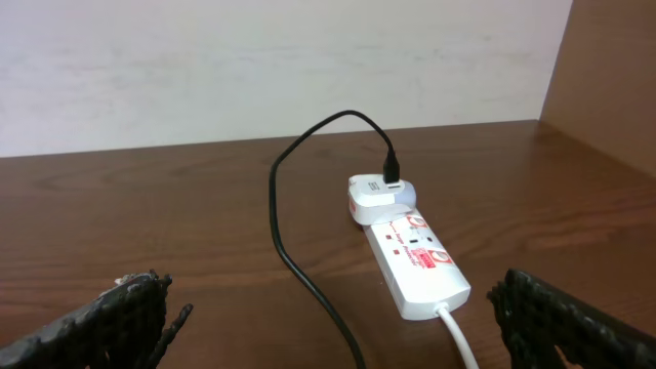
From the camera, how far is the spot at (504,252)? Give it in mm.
349

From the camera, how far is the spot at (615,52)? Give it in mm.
517

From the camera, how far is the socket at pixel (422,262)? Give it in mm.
297

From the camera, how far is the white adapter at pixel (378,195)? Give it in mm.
345

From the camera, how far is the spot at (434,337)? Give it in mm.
263

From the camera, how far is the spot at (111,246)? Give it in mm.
364

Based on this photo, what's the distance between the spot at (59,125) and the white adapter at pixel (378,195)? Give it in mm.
544

